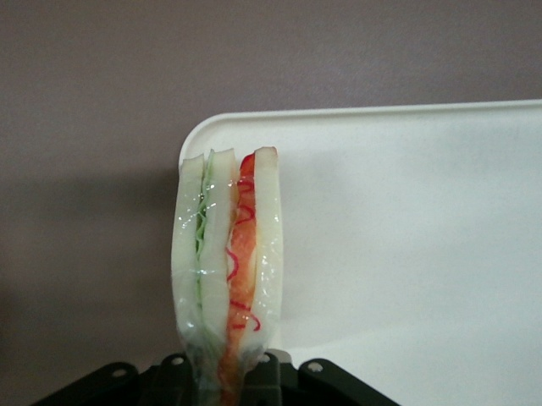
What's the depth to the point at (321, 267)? Roughly 24.2 cm from the viewpoint.
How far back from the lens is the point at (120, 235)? That's 23.3 cm.
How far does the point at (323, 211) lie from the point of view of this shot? The depth is 23.4 cm.
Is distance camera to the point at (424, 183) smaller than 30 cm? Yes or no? yes
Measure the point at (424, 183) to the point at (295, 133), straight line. Straight line: 10.0 cm.
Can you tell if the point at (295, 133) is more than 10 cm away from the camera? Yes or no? yes
